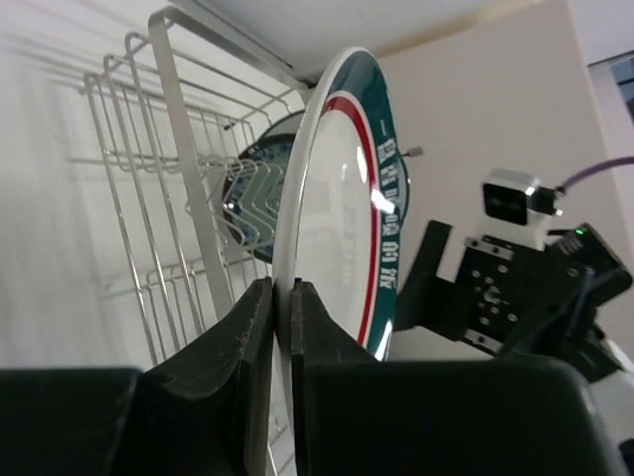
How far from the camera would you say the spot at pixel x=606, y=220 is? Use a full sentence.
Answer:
In camera coordinates, the spot at pixel x=606, y=220 has a depth of 0.924 m.
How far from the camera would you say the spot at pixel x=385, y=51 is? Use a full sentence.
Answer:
In camera coordinates, the spot at pixel x=385, y=51 has a depth of 1.093 m.
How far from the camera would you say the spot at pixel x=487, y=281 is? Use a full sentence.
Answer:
In camera coordinates, the spot at pixel x=487, y=281 has a depth of 0.418 m.
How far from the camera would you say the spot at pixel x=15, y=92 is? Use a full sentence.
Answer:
In camera coordinates, the spot at pixel x=15, y=92 has a depth of 0.312 m.
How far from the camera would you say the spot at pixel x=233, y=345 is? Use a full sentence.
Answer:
In camera coordinates, the spot at pixel x=233, y=345 has a depth of 0.091 m.
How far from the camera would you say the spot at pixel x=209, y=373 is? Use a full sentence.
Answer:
In camera coordinates, the spot at pixel x=209, y=373 has a depth of 0.075 m.
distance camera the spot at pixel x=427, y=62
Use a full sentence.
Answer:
The photo places the spot at pixel x=427, y=62 at a depth of 1.075 m.
